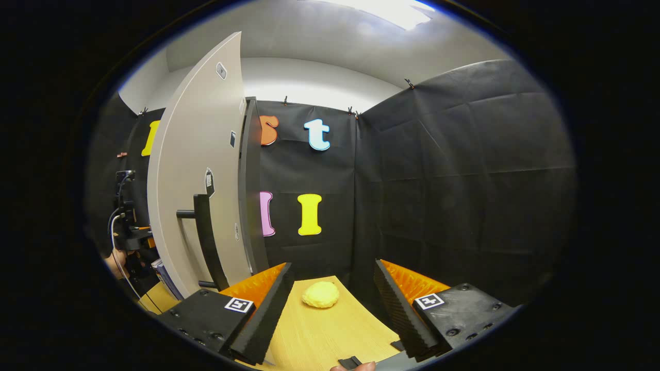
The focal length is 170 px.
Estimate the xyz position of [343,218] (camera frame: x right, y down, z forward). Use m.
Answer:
(0.092, 0.249, 1.228)

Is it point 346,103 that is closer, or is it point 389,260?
point 389,260

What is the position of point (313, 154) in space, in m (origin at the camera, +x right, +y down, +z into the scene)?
(-0.127, -0.285, 1.141)

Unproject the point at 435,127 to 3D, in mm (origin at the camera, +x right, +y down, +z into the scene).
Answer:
(487, -326, 598)

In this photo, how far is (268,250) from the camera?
0.984m

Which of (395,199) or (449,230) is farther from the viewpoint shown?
(395,199)

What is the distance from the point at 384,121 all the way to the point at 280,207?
941mm

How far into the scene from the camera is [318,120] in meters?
1.153

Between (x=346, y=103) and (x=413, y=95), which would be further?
(x=346, y=103)

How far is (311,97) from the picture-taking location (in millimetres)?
1204

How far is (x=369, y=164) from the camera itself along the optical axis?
1.149m

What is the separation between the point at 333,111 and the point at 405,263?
1357 mm

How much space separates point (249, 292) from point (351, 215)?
1.209 m

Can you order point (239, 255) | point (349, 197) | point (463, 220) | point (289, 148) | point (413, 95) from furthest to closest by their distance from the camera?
point (349, 197) → point (289, 148) → point (413, 95) → point (463, 220) → point (239, 255)

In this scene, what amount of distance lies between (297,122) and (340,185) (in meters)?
0.618

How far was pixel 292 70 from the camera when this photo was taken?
1.170m

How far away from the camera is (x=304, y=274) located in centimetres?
108.1

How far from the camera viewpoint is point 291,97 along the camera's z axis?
1.134 metres

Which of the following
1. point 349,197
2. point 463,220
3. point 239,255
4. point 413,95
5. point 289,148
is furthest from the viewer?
point 349,197

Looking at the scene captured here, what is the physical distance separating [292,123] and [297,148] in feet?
0.711

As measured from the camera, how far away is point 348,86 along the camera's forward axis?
4.628 feet

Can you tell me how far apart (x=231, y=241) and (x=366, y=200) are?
3.231ft

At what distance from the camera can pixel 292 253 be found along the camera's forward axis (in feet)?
3.457
